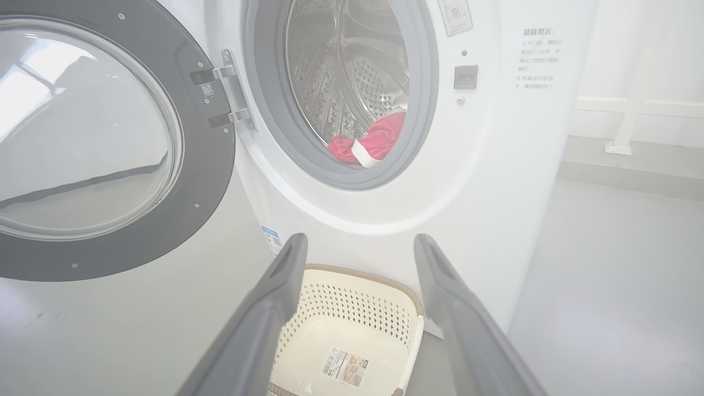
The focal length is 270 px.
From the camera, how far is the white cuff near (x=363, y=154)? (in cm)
48.4 cm
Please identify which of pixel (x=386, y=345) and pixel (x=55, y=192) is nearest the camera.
pixel (x=55, y=192)
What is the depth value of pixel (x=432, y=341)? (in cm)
53.8 cm
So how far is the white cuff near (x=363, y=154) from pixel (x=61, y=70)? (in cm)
44.3 cm
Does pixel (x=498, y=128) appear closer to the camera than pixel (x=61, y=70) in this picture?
yes
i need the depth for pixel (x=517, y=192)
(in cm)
28.4 cm
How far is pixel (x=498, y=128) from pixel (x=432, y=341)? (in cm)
43.3 cm
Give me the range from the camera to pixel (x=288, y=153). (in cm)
51.5 cm
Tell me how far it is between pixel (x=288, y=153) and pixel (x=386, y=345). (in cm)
42.8 cm
